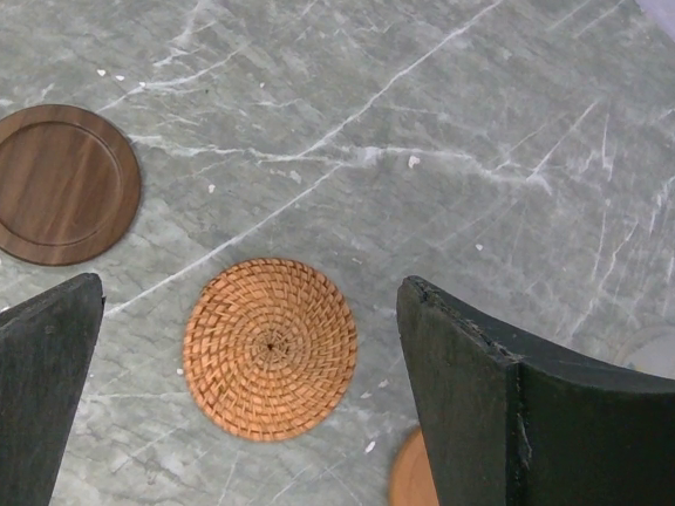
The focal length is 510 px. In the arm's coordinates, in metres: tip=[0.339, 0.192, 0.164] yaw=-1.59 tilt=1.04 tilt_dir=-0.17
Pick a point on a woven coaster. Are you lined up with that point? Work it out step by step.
Woven coaster: at (270, 348)
Where the gripper would land, going straight down: (192, 293)
Gap right in the image ≈ 0.047 m
Gap up in the image ≈ -0.031 m
Image right, in the arm's axes = (cos(yaw), sin(yaw)) = (cos(-1.59), sin(-1.59)) = (-0.019, -1.000)
Image up, in the arm's axes = (-sin(yaw), cos(yaw)) = (1.000, -0.019)
Move = gap right × image right + gap up × image up = 0.047 × (-0.019, -1.000) + (-0.031) × (1.000, -0.019) = (-0.032, -0.046) m
Target = tip + move = (0.339, 0.192) + (-0.032, -0.046) = (0.307, 0.146) m
Distance to move = √((-0.032)² + (-0.046)²) = 0.056 m
Lined up (within 0.02 m)? 0.056 ≥ 0.02, so no
